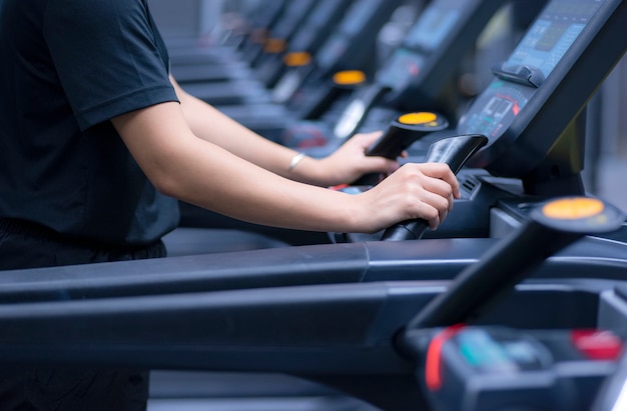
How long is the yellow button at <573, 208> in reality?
0.06 m.
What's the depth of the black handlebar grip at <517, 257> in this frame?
1.38 m.
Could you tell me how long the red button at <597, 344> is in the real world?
0.05 m.
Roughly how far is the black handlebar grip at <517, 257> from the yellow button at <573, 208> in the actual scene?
0.10 m.
